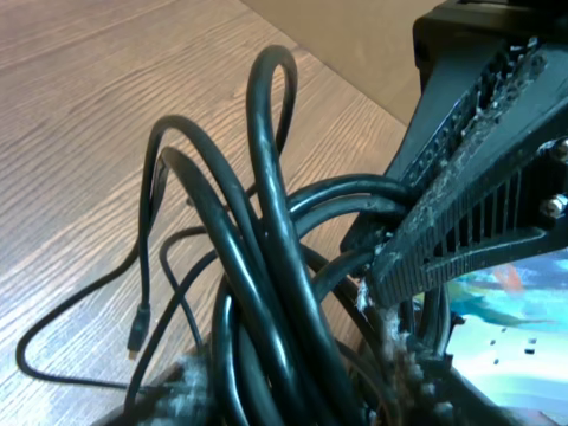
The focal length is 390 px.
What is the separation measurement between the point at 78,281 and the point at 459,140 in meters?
0.416

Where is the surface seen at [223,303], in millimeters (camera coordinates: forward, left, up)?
(89, 14, -21)

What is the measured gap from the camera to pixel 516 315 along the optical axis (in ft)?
3.365

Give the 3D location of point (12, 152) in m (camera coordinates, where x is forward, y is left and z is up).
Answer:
(0.462, 0.305, 0.069)

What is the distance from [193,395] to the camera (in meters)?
0.068

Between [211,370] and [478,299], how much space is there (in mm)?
1162

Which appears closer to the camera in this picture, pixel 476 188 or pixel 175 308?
pixel 476 188

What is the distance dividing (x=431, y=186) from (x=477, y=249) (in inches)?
1.06

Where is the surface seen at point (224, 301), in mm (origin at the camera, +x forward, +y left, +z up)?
(90, 13, -20)

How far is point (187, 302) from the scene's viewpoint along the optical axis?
1.464 ft

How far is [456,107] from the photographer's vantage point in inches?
4.16

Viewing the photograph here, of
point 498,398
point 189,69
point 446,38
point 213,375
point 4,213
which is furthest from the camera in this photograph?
point 189,69

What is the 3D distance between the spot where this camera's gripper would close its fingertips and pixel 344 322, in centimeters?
42.9

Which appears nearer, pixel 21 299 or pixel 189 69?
pixel 21 299

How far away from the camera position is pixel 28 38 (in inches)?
21.75

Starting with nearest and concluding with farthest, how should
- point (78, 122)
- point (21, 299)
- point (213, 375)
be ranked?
1. point (213, 375)
2. point (21, 299)
3. point (78, 122)

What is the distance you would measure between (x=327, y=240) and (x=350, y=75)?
1.344 ft

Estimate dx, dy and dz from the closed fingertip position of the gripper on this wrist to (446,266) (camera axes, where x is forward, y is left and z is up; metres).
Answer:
(0.008, -0.037, 0.019)

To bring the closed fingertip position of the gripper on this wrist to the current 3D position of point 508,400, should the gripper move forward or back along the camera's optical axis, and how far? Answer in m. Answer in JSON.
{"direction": "forward", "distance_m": 0.182}

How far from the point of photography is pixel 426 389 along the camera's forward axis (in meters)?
0.069

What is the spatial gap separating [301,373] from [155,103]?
0.564m

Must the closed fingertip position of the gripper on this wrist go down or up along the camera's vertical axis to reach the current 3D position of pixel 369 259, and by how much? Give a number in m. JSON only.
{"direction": "up", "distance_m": 0.022}

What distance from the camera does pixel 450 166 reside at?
0.095 metres

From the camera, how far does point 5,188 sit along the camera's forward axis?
438mm

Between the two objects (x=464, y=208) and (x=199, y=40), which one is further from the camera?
(x=199, y=40)

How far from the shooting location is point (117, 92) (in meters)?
0.563

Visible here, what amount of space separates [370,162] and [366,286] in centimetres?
63.0
